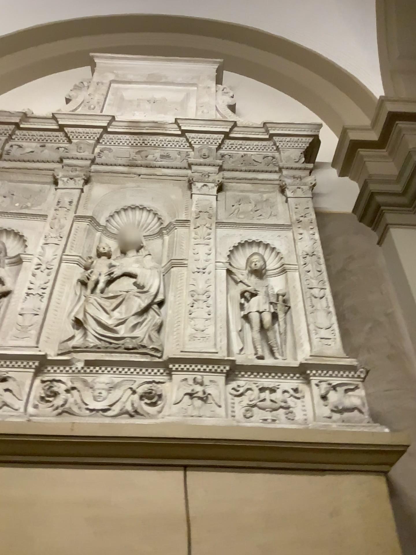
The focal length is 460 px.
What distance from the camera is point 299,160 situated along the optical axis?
120 inches

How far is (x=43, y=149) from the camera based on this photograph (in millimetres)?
2955

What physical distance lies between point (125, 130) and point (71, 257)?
3.61ft

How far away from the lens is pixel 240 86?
3.90 meters

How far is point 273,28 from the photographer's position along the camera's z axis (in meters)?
3.75

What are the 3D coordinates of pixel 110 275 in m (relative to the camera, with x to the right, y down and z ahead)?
(-0.49, 0.00, 2.32)

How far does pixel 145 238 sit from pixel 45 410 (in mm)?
1096

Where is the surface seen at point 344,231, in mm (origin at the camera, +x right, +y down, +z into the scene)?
(838, -273, 2855)

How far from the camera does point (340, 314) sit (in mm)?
2441

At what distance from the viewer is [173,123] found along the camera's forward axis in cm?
310

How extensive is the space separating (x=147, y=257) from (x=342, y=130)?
1.61 metres

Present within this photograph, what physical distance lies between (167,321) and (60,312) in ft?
1.64

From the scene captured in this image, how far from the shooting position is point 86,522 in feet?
5.02

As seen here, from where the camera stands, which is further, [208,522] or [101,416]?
[101,416]

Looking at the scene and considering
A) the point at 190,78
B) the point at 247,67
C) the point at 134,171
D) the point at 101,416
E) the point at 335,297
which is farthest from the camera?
the point at 247,67

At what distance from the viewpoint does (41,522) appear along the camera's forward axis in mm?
1527

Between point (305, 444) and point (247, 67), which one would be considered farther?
point (247, 67)

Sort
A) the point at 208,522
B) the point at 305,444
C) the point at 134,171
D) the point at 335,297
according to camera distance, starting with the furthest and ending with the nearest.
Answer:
the point at 134,171 > the point at 335,297 > the point at 305,444 > the point at 208,522

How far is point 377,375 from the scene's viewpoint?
221cm

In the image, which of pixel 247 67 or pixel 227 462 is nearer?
pixel 227 462

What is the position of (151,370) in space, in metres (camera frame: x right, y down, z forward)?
(-0.24, 0.40, 1.94)

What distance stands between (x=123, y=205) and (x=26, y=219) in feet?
1.79

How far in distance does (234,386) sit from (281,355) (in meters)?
0.32
